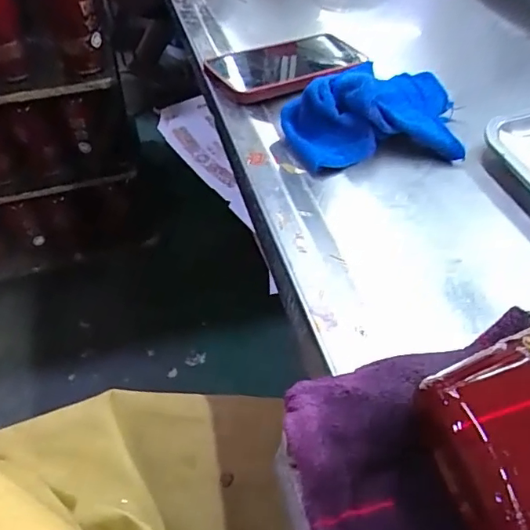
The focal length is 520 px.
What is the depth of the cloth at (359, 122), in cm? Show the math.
Opposite edges: (280, 122), (452, 107)
Physical span ≈ 15.7 cm
Apparent span = √((452 − 280)² + (122 − 107)²) = 173 px
Depth = focal length × physical span ÷ apparent span = 520 × 15.7 ÷ 173 = 47.2 cm
